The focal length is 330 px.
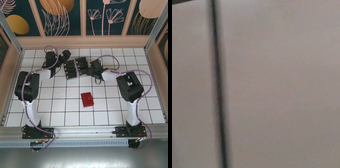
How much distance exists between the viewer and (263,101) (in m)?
0.12

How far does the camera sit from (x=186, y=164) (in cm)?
12.1

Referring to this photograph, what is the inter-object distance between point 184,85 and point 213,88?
12 mm

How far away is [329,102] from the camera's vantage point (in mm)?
114

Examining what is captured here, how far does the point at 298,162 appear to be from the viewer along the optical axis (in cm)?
11.2

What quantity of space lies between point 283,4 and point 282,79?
0.03 meters

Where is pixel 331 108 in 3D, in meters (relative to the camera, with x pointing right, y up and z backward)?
(0.026, -0.008, -0.113)

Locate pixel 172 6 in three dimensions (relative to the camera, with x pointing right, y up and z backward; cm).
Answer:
(-3.5, 3.2, -13.6)

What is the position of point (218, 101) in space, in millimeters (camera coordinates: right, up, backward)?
(-14, -7, -123)

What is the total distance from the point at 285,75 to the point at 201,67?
3.3 centimetres

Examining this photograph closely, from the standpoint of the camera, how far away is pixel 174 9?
13.5 centimetres

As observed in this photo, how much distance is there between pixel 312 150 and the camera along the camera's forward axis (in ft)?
0.37

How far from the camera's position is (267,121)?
0.12 metres

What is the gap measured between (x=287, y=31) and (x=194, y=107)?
0.147ft

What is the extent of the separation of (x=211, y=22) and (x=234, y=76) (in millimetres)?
24

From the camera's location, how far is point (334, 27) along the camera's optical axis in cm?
11.9

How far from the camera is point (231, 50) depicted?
0.13 meters
